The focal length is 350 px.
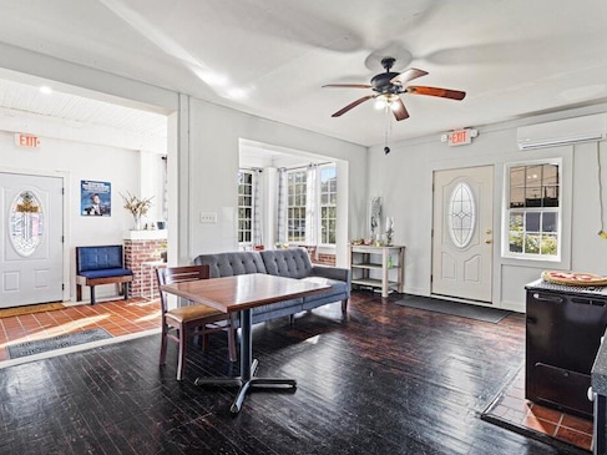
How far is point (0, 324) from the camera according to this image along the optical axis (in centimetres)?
434

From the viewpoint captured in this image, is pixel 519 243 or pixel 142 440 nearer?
pixel 142 440

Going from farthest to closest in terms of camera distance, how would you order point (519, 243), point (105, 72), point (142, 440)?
point (519, 243)
point (105, 72)
point (142, 440)

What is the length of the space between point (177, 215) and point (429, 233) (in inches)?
155

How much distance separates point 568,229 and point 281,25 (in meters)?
4.26

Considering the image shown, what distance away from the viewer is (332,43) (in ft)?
9.01

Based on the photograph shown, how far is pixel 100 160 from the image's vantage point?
5.79 metres

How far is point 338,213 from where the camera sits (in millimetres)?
6471

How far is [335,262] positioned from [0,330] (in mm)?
4817

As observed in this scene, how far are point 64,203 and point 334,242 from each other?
181 inches

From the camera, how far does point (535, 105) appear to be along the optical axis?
163 inches

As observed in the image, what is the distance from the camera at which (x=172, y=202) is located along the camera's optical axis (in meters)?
3.99

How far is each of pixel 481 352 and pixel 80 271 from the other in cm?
563

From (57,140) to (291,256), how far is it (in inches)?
156

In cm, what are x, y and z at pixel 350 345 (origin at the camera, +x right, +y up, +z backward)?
(49, -121, -356)

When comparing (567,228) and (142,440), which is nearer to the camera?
(142,440)

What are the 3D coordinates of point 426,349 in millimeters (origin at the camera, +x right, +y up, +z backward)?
(1232, -1213, -3456)

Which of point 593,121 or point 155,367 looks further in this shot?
point 593,121

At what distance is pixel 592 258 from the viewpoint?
4206mm

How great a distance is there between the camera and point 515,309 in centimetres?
484

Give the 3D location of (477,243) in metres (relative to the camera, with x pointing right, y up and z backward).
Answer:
(2.64, -0.24, -5.21)

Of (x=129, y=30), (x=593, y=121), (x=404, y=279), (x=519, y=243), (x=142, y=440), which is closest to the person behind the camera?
(x=142, y=440)

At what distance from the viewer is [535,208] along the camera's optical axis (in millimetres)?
4697
